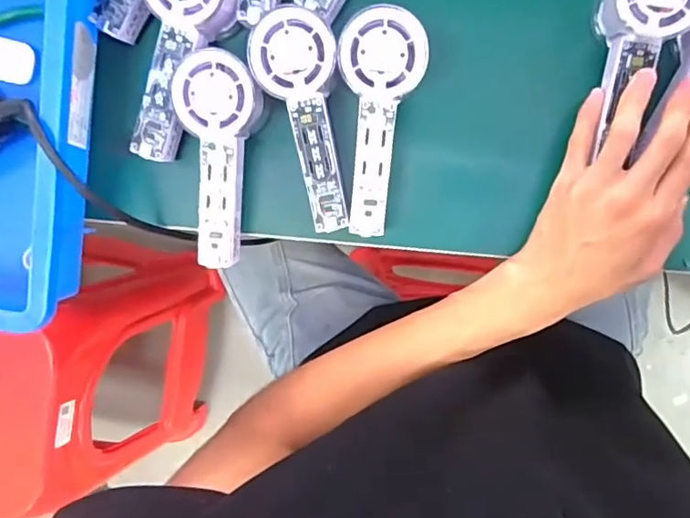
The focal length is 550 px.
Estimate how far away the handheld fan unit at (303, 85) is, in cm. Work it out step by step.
Edges: (300, 7), (316, 232)
True size ≈ 15.9 cm
Size in the image = sqrt((316 - 300)^2 + (232 - 7)^2) = 226 px
Depth = focal length * true size / size in the image = 550 * 15.9 / 226 = 38.7 cm
